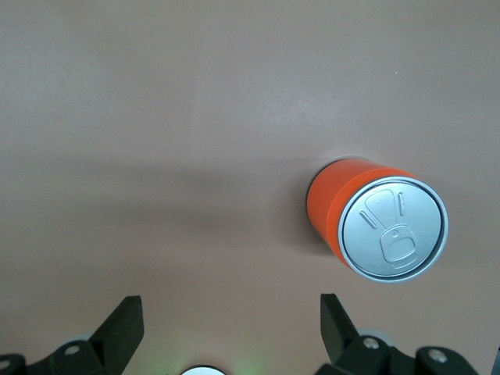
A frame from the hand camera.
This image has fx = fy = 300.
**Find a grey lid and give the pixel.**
(392,230)

